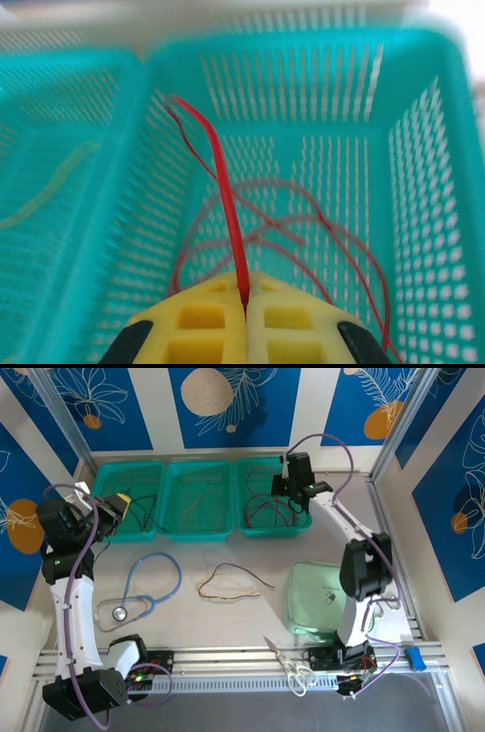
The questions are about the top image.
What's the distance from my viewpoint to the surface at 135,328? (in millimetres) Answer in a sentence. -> The distance between the lens and the surface at 135,328 is 61 millimetres.
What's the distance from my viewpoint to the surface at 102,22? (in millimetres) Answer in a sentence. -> The distance between the lens and the surface at 102,22 is 331 millimetres.
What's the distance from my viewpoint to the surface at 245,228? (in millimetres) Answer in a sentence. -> The distance between the lens and the surface at 245,228 is 297 millimetres.
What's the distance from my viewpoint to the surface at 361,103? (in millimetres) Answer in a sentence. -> The distance between the lens and the surface at 361,103 is 294 millimetres.
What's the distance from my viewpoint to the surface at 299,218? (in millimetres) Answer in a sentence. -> The distance between the lens and the surface at 299,218 is 290 millimetres.
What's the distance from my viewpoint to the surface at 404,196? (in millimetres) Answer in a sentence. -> The distance between the lens and the surface at 404,196 is 249 millimetres.
